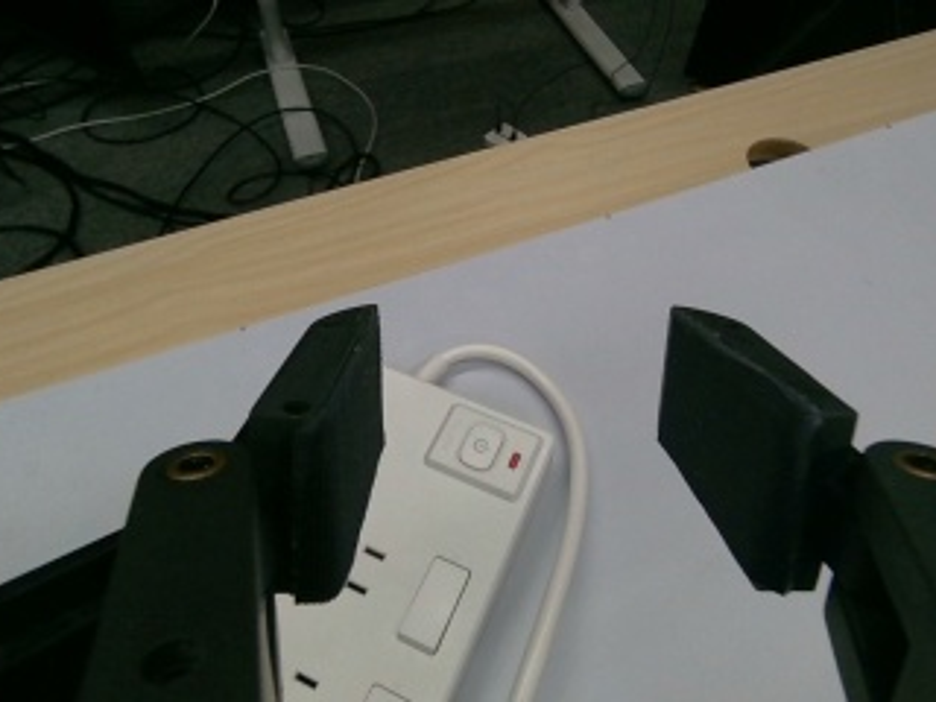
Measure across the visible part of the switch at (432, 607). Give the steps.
True size ≈ 2.8 cm
Edges: (415, 643), (454, 565)
Size in the image = √((454 - 415)² + (643 - 565)²) = 87 px
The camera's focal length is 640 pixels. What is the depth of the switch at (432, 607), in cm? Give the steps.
Distance from the camera = focal length · true size / size in the image = 640 · 2.8 / 87 = 20.6 cm
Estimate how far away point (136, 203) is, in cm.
128.8
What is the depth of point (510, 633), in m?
0.229
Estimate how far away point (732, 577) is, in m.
0.241
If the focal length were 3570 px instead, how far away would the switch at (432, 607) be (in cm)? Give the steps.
Distance from the camera = focal length · true size / size in the image = 3570 · 2.8 / 87 = 114.9 cm
